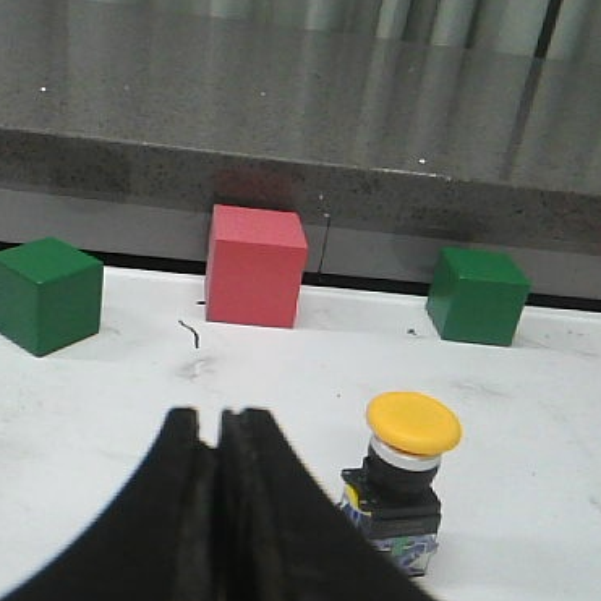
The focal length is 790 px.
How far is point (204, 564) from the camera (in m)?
0.08
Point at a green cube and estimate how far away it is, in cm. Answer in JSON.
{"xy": [44, 284], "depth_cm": 44.7}
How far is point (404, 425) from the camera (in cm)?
31.6
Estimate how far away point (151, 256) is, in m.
0.59
